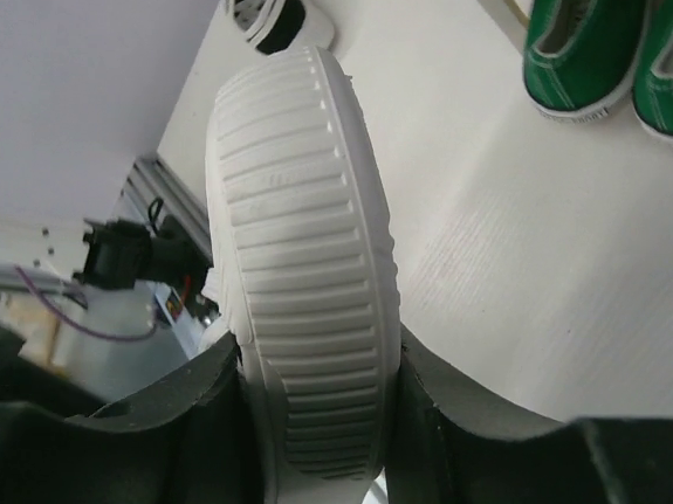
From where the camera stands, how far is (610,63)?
0.826ft

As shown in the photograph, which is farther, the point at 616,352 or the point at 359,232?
the point at 616,352

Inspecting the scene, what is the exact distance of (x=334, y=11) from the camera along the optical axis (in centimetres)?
52.9

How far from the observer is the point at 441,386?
0.282ft

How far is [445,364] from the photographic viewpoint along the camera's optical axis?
3.92 inches

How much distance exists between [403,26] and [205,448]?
1.540 feet

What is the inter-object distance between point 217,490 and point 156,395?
1.9cm

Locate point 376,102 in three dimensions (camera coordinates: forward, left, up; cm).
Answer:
(46.0, -4.0, 15.0)

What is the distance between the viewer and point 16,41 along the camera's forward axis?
2.162ft

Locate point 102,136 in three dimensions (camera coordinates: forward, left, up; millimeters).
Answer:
(790, 408, 202)

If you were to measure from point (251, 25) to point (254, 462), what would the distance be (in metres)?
0.487

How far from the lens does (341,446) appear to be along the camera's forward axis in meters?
0.102

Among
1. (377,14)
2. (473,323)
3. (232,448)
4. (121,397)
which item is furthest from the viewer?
(121,397)

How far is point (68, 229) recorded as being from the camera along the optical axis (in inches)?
20.37

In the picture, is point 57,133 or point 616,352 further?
point 57,133

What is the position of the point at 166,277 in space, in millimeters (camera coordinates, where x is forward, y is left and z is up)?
(615, 229, -35)

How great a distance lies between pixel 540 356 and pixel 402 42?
318 mm

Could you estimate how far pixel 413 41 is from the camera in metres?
0.441

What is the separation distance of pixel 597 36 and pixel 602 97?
39 millimetres

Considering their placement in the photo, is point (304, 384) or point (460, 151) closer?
point (304, 384)

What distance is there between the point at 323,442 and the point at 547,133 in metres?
0.314

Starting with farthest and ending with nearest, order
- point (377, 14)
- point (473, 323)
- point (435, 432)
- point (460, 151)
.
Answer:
point (377, 14)
point (460, 151)
point (473, 323)
point (435, 432)

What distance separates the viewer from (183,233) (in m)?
0.655
